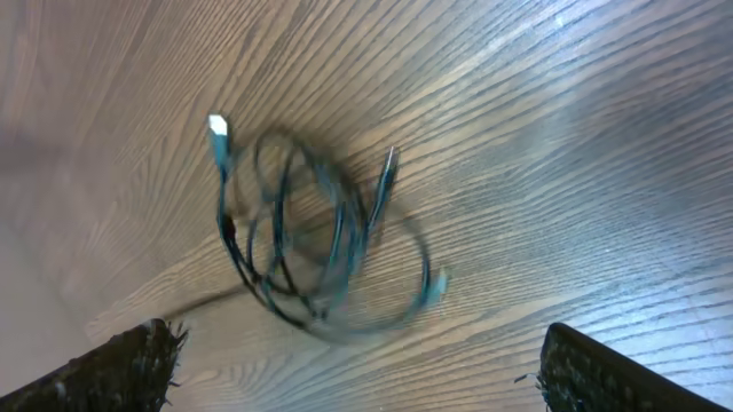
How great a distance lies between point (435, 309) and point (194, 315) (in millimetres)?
366

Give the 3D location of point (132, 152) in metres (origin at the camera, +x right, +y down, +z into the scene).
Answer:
(-0.280, -0.063, 0.447)

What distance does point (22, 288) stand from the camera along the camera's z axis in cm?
78.9

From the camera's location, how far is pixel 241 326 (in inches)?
18.14

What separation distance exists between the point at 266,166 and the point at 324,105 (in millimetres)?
90

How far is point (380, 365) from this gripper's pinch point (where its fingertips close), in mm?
289

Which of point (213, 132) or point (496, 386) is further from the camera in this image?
point (213, 132)

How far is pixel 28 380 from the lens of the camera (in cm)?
74.0

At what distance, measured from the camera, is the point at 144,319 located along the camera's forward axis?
1.977 feet

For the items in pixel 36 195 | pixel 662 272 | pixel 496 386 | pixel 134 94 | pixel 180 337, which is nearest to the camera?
pixel 662 272

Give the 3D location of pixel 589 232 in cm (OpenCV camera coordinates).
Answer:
(13.7, 1.7, 22.3)

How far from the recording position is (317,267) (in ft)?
1.159

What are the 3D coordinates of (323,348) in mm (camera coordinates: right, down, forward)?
(-42, 152, 392)

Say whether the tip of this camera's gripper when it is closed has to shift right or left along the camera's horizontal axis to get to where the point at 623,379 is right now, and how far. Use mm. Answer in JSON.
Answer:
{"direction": "right", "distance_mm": 49}

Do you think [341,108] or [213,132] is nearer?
[341,108]

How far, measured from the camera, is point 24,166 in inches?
25.18

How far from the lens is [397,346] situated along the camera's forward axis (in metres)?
0.336

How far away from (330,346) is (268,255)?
0.114m

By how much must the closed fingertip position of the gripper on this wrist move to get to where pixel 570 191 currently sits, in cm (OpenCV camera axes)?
(12.4, -4.2, 12.6)

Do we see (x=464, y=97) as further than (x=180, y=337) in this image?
No

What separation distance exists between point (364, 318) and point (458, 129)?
0.196 metres

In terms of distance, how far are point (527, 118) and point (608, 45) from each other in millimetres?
52

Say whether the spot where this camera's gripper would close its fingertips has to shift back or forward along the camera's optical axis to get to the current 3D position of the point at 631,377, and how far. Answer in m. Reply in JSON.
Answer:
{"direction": "back", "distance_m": 0.027}

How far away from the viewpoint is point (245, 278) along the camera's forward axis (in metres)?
0.418

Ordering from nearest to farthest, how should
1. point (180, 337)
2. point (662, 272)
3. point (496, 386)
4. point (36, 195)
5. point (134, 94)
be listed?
1. point (662, 272)
2. point (496, 386)
3. point (134, 94)
4. point (180, 337)
5. point (36, 195)

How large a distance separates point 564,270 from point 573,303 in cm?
2.5

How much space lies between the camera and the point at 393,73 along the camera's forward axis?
0.820ft
